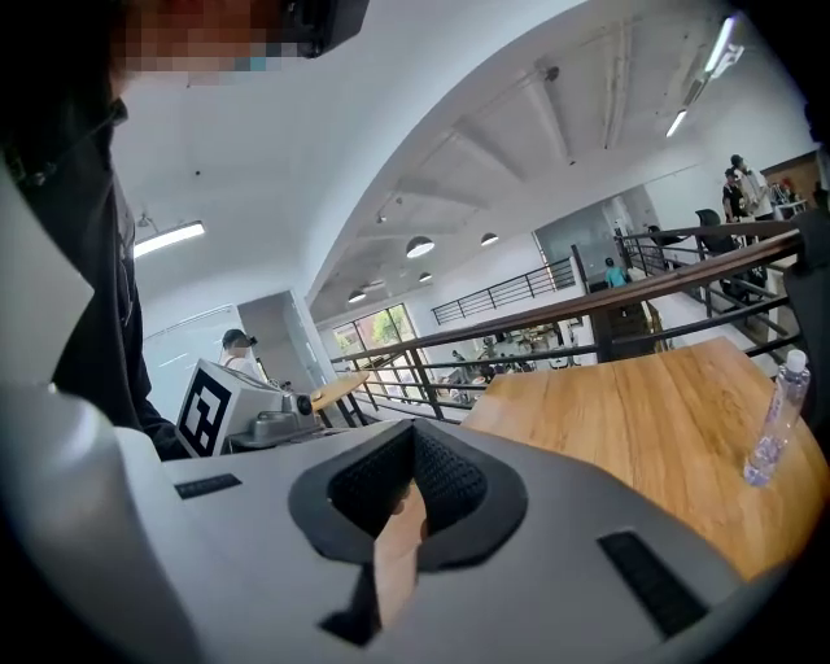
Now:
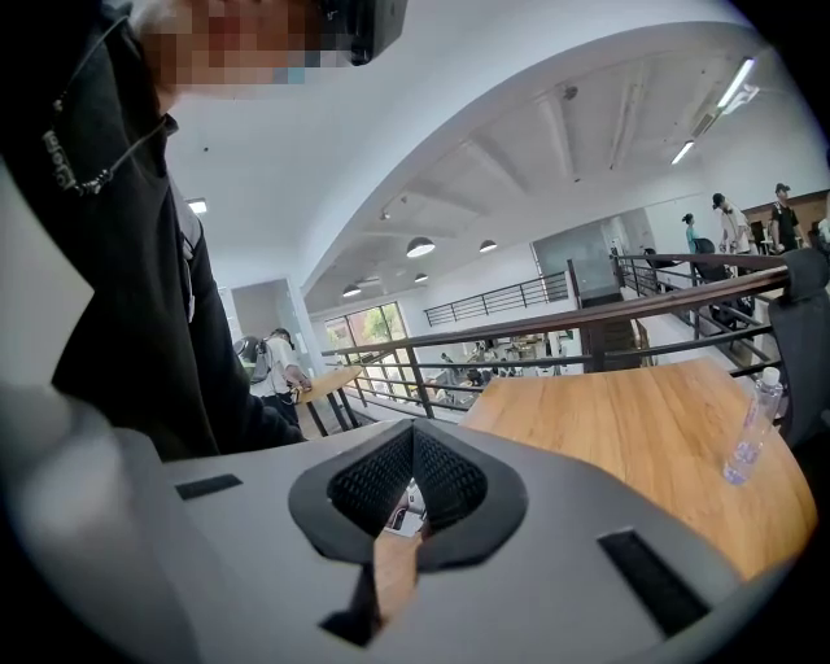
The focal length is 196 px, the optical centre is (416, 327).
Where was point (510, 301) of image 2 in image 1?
[517, 292]
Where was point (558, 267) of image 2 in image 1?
[562, 254]
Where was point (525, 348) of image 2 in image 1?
[537, 339]
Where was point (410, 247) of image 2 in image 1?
[409, 247]
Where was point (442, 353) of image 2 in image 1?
[453, 351]
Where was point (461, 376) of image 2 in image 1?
[473, 373]
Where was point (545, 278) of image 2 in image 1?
[550, 266]
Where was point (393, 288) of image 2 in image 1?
[398, 290]
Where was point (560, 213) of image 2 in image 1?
[559, 198]
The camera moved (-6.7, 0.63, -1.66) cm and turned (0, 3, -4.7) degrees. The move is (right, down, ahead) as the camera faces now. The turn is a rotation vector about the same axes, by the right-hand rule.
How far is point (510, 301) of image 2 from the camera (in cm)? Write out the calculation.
Match in image 1: (517, 292)
Lens distortion: small
Without the rotation = (517, 292) rotated by (0, -3, 4.7) degrees = (507, 301)
Disparity in x = 507 - 510 = -3 px, too small to triangulate
Depth: about 619.7 cm
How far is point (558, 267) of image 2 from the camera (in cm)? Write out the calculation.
Match in image 1: (562, 254)
Lens distortion: too large to triangulate
Depth: about 519.0 cm
